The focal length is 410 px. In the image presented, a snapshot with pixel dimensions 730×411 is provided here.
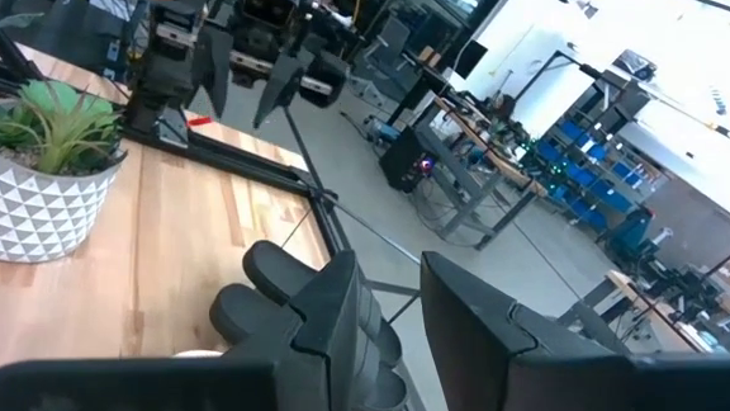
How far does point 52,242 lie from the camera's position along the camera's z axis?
433 mm

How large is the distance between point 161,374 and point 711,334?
370.1cm

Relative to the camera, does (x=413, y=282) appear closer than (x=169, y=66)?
No

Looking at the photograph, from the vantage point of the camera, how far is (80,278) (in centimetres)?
46.2

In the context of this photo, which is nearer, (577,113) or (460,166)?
(460,166)

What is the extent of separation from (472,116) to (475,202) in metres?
1.09

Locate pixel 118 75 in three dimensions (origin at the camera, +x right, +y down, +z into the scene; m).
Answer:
(-1.255, -0.661, 2.054)

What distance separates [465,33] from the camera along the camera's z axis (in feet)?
17.21

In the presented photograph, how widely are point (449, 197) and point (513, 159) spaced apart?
0.71 meters

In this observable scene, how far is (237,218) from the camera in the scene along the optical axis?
72.4 cm

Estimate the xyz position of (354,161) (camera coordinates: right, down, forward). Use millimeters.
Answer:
(-108, -434, 4094)

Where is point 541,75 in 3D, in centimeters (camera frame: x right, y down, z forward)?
(209.8, -154.3, 489.2)

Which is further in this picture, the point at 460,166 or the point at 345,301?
the point at 460,166

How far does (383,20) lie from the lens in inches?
212.45

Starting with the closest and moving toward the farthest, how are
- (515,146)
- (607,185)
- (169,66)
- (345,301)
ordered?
(345,301), (169,66), (515,146), (607,185)

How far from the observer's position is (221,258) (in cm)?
62.7

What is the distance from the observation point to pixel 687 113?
4699 millimetres

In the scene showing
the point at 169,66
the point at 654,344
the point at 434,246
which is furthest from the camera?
the point at 434,246

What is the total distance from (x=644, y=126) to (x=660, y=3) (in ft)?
4.51

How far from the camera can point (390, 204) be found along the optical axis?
3.81m

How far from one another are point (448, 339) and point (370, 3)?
19.277 feet

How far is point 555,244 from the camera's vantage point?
17.269 feet

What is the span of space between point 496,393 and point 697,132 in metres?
5.94
